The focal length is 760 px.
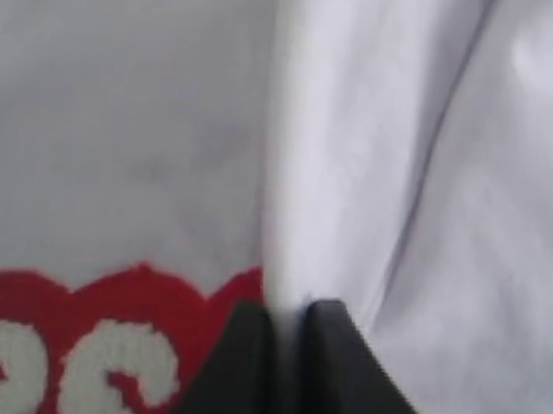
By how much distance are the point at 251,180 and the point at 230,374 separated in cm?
7.9

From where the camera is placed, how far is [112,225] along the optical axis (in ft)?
0.582

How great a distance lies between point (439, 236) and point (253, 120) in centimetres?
4.8

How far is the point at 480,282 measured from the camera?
0.505ft

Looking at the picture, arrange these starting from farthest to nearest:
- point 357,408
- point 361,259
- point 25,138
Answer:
point 25,138, point 361,259, point 357,408

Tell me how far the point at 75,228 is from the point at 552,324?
106 mm

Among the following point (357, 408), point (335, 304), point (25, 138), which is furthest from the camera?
point (25, 138)

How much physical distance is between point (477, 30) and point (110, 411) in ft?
0.376

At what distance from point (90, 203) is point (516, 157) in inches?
3.76

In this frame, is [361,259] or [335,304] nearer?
[335,304]

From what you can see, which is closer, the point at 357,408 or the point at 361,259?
the point at 357,408

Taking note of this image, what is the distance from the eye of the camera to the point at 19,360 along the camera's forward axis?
0.595ft

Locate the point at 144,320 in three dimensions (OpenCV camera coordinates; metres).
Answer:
(-0.029, 0.025, 0.174)

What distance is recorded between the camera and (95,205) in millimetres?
179

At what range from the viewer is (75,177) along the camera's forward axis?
7.09 inches

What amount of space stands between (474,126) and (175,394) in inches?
3.37

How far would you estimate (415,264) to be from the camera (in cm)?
15.7

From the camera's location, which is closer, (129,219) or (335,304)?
(335,304)

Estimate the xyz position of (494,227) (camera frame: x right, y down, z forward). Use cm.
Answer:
(4.4, 0.4, 15.4)

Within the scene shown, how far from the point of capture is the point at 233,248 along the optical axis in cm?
16.9

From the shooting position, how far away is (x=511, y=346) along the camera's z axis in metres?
0.153

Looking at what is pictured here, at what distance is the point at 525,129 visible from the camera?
0.150 metres

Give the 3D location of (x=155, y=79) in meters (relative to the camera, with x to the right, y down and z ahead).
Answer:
(-0.028, -0.030, 0.177)
